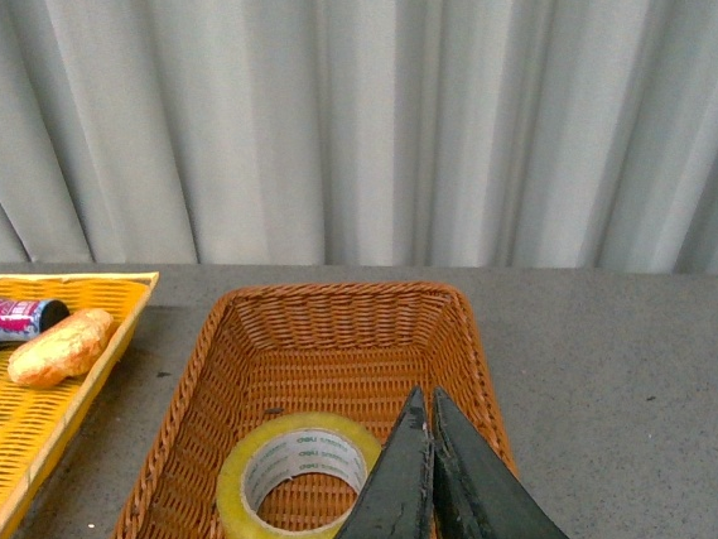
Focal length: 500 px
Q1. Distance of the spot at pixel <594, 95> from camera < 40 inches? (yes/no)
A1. yes

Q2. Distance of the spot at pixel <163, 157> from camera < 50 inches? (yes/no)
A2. yes

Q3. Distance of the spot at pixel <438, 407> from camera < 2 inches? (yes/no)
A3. no

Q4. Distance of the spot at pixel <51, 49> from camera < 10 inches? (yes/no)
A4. no

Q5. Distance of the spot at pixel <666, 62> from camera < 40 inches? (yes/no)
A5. yes

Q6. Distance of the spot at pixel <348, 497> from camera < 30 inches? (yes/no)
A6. yes

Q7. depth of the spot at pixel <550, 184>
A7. 24.9 inches, roughly.

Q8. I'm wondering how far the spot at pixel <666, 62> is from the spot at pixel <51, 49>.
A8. They're about 26.9 inches apart.

